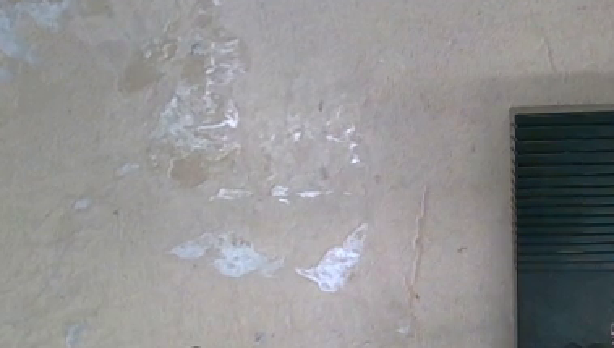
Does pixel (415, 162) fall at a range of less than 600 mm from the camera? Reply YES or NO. YES
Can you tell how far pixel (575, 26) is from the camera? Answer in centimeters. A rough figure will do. 22 cm
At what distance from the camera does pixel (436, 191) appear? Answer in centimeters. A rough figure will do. 24 cm
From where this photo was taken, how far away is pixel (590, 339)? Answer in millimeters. 209 mm
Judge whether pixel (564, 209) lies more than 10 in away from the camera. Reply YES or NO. NO
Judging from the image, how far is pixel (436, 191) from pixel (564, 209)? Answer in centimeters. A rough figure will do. 5 cm
